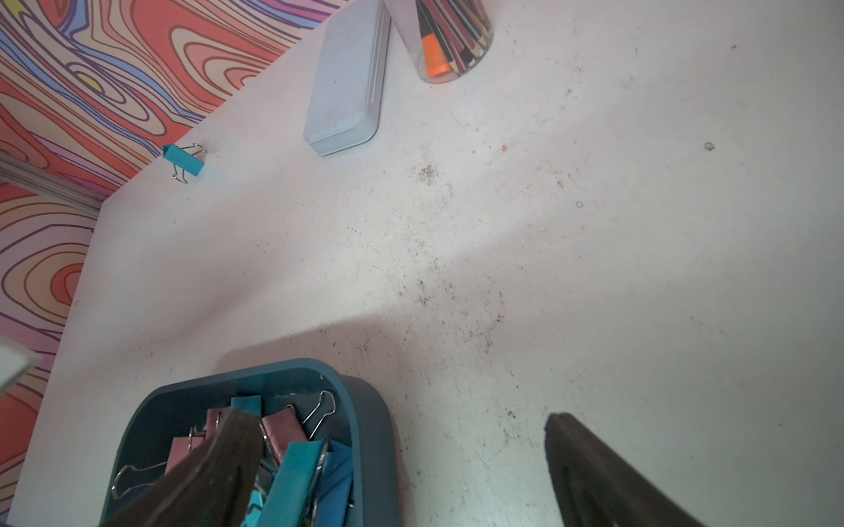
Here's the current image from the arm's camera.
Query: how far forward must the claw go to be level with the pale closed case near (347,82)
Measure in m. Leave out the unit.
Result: 0.327
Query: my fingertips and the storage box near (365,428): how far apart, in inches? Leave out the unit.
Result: 3.7
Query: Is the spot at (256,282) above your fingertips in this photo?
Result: yes
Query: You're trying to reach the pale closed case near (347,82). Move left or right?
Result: left
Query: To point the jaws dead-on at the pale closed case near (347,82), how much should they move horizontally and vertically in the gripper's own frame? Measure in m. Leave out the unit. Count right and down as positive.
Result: -0.072, -0.110
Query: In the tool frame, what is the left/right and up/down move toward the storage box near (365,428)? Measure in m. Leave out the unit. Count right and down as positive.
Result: -0.026, 0.073
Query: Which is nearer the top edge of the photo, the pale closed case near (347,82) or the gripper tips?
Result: the pale closed case near (347,82)
